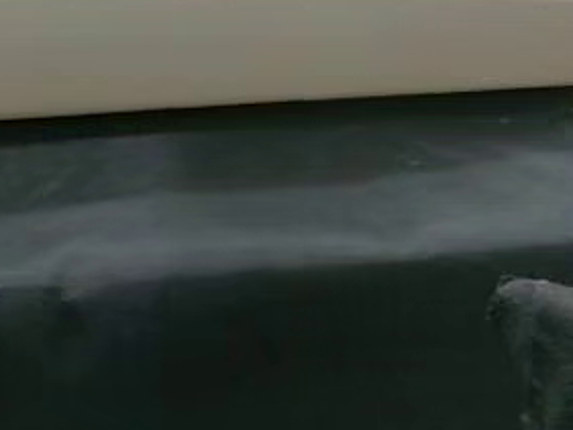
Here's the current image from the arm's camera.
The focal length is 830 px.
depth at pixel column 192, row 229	177 millimetres
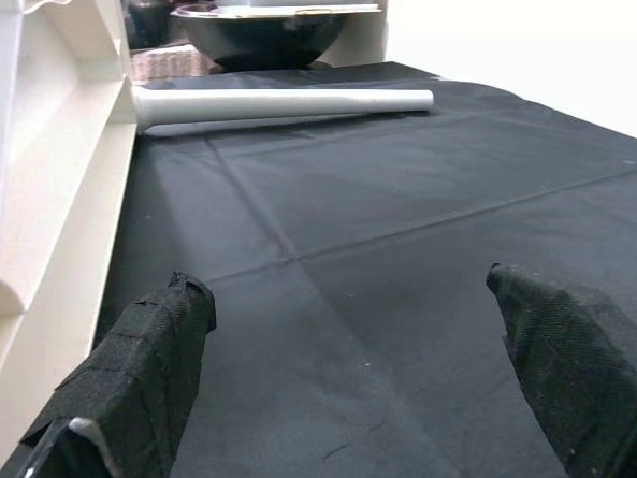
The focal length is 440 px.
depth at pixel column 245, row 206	395 millimetres
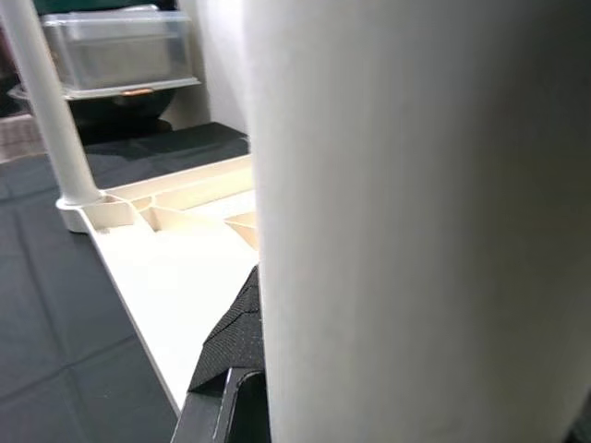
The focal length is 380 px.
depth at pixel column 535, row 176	43 millimetres
